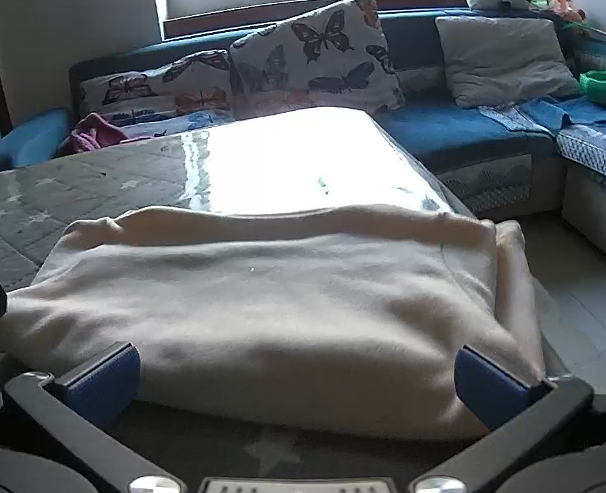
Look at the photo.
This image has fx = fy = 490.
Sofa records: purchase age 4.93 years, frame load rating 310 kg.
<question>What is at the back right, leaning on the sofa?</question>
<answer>It is a pale, plain cushion.</answer>
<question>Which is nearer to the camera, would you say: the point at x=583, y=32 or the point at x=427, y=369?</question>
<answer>The point at x=427, y=369.</answer>
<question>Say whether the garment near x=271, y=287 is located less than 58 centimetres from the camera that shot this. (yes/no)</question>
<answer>Yes.</answer>
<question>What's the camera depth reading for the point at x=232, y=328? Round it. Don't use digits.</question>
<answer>Twenty-one centimetres.</answer>
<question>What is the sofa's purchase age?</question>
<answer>4.93 years</answer>
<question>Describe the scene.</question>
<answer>A folded beige cloth item lies on a table with a grey, star-patterned cover, between two gripper fingers. Bright light glares off the table's far end. Behind it is a blue sofa with several cushions, some printed with butterflies.</answer>
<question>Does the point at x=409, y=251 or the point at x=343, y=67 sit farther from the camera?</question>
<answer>The point at x=343, y=67.</answer>
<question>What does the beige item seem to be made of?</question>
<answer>Soft fabric, perhaps fleece.</answer>
